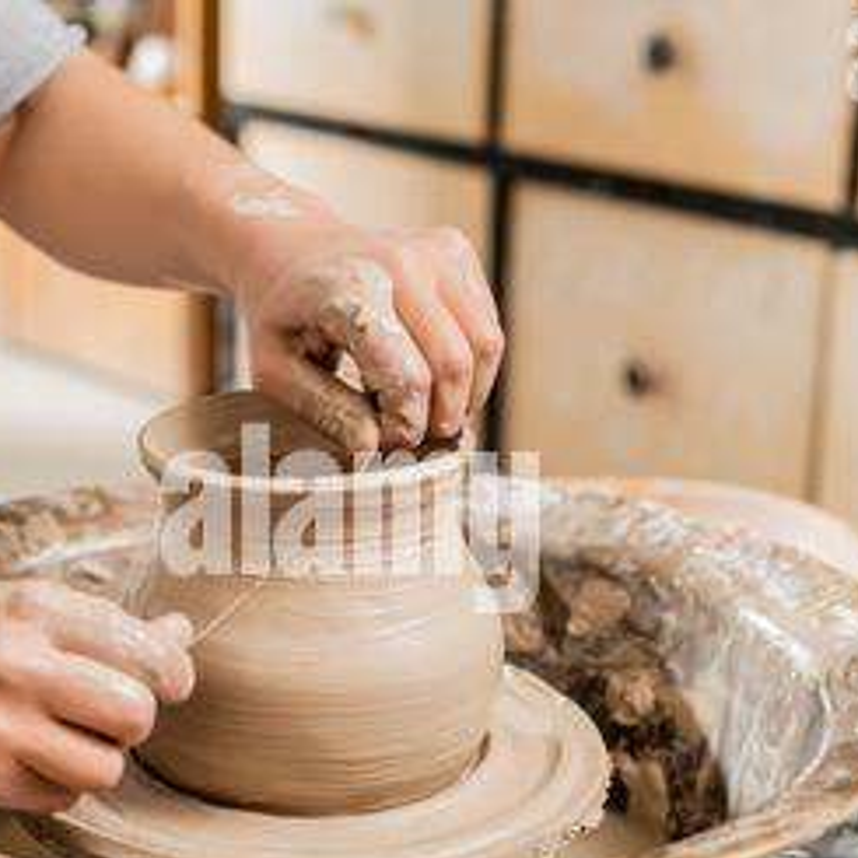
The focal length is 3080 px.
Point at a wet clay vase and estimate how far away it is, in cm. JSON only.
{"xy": [316, 618], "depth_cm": 132.7}
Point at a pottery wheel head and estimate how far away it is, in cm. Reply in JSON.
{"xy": [372, 845], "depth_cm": 132.2}
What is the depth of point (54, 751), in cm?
117.7
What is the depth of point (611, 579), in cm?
153.4
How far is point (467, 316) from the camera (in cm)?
138.2
